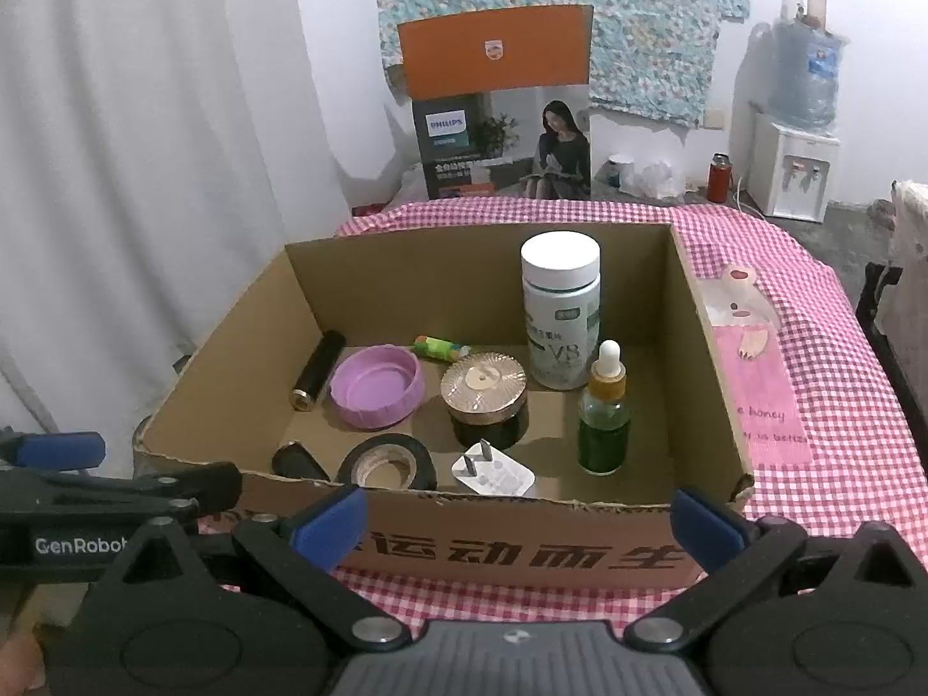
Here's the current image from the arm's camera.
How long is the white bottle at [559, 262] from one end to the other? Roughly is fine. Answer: A ruler laid along the white bottle at [559, 262] would read about 12 centimetres.
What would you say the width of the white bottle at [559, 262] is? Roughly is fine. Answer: The width across the white bottle at [559, 262] works out to 5 centimetres.
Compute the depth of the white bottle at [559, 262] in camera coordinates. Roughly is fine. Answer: From the viewpoint of this photo, the white bottle at [559, 262] is 31 centimetres away.
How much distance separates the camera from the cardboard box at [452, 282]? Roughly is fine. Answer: The depth of the cardboard box at [452, 282] is 37 centimetres.
